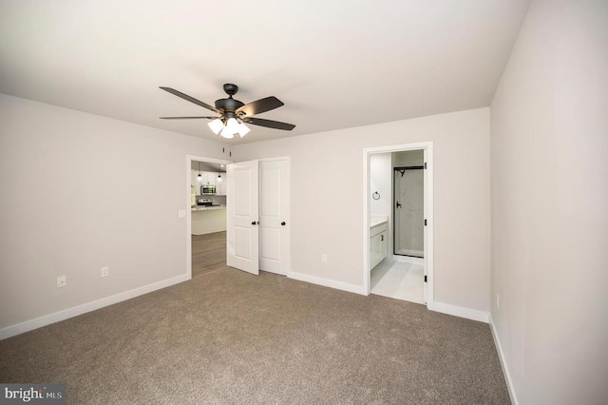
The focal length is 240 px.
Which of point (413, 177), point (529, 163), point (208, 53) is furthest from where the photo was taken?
point (413, 177)

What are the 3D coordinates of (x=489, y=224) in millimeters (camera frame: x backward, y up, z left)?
(-2738, -258, -2144)

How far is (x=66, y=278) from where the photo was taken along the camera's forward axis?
2.87 metres

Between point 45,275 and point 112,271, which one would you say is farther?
point 112,271

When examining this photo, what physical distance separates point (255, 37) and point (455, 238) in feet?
9.90

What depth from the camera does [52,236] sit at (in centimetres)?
277

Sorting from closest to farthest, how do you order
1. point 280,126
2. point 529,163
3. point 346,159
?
point 529,163, point 280,126, point 346,159

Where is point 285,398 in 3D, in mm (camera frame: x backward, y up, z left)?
(-1704, -1410, 133)

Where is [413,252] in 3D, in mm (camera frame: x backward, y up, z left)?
(-5297, -1114, -2451)

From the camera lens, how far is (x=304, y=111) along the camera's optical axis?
2.91 metres

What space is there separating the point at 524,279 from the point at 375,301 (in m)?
2.11

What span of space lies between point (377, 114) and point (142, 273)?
4.05 meters

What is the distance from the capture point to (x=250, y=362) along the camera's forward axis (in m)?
2.07

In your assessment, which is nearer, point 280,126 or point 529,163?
point 529,163

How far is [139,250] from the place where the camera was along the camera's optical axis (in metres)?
3.53

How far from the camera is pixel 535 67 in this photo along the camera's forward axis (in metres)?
1.25

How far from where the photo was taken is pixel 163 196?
3818mm

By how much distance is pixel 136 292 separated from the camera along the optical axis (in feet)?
11.4

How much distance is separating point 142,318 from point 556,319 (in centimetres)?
364

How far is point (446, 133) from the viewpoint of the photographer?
2965 millimetres

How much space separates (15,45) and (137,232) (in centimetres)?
247

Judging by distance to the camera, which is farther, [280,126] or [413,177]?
[413,177]

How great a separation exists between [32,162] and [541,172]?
14.6 feet
